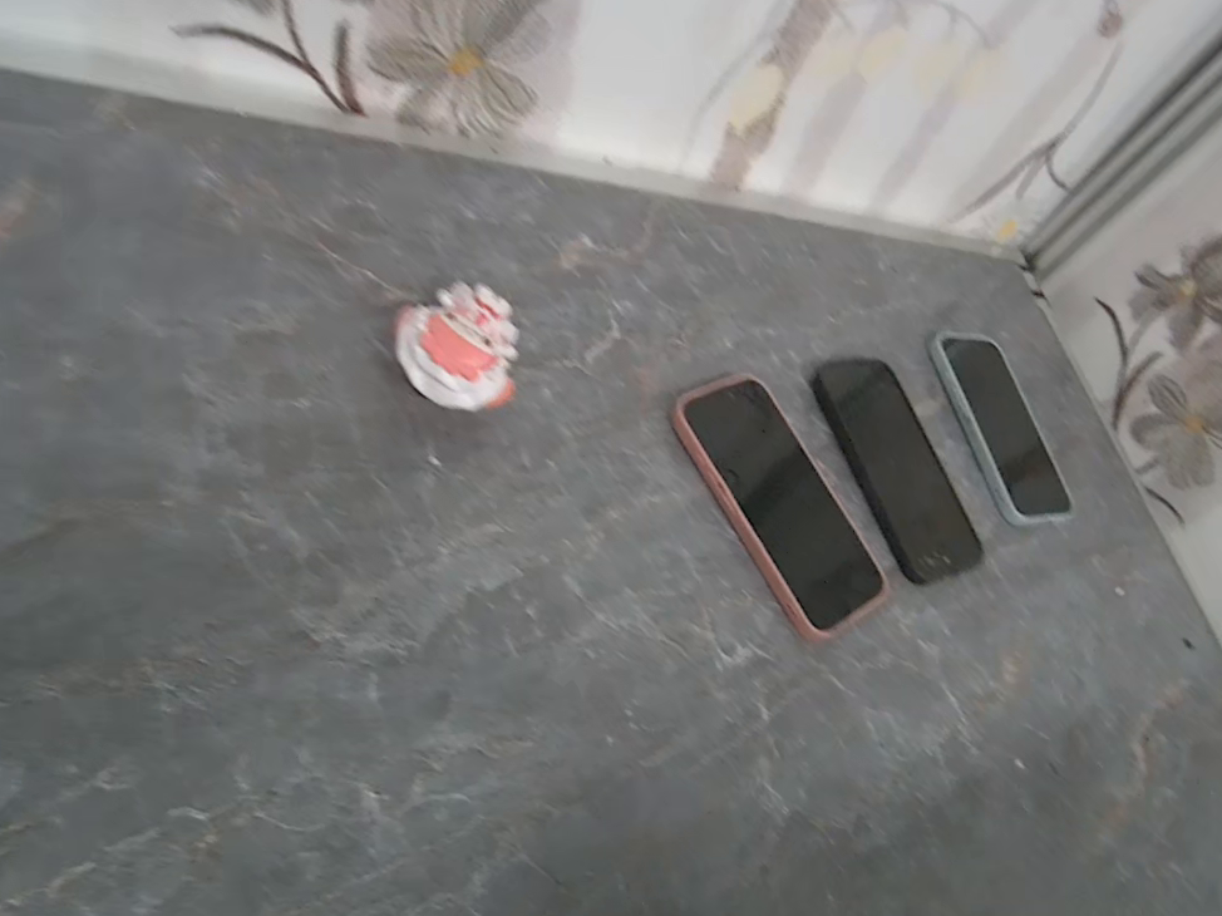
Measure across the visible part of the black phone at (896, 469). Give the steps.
Actual size ≈ 15.1 cm
Edges: (842, 359), (949, 574)
Size in the image = sqrt((949 - 842)^2 + (574 - 359)^2) = 240 px
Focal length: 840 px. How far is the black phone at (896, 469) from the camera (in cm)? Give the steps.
Distance = focal length * actual size / size in the image = 840 * 15.1 / 240 = 52.9 cm
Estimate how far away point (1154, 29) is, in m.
0.662
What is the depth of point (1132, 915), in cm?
48.3
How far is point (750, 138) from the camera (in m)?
0.619
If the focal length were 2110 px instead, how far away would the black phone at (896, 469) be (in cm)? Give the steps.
Distance = focal length * actual size / size in the image = 2110 * 15.1 / 240 = 132.8 cm
